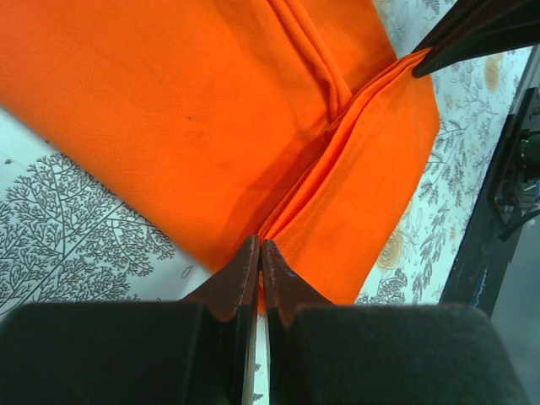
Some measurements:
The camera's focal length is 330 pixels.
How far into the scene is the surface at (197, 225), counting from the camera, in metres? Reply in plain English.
Relative to the camera, the surface at (197, 225) sits at a depth of 0.161 metres.
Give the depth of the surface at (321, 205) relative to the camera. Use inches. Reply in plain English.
The depth of the surface at (321, 205) is 7.5 inches.
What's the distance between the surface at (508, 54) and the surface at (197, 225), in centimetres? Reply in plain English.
The 3D distance between the surface at (508, 54) and the surface at (197, 225) comes to 44.8 centimetres.
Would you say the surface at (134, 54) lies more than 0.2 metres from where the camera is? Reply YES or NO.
NO
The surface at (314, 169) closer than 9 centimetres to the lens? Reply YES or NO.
NO
